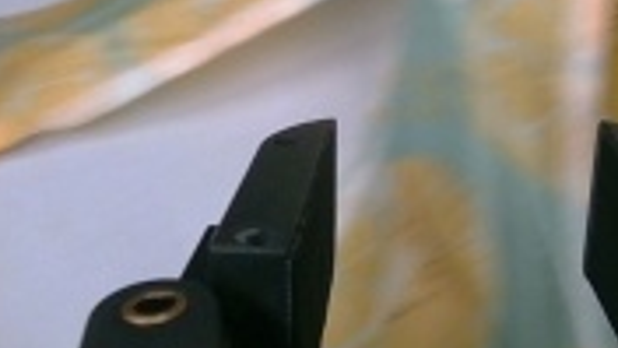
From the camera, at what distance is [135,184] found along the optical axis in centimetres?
19.4

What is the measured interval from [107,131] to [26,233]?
0.032 m

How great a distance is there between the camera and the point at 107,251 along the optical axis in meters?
0.186

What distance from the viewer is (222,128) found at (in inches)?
7.76

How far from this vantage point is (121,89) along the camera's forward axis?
206 mm

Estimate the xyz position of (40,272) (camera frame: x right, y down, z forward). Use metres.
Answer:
(-0.062, 0.022, 0.186)

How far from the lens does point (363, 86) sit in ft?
0.644

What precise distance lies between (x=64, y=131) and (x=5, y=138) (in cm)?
1.5

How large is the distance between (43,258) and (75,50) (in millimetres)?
58

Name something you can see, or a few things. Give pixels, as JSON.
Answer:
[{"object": "printed cloth", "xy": [472, 230]}]

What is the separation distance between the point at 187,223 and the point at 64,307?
32mm

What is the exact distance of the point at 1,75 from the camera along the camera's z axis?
0.210 metres

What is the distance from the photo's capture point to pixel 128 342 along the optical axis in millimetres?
66

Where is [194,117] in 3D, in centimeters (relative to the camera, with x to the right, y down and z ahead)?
(-2.9, -1.5, 20.0)

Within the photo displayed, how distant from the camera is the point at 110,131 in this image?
20.3 cm
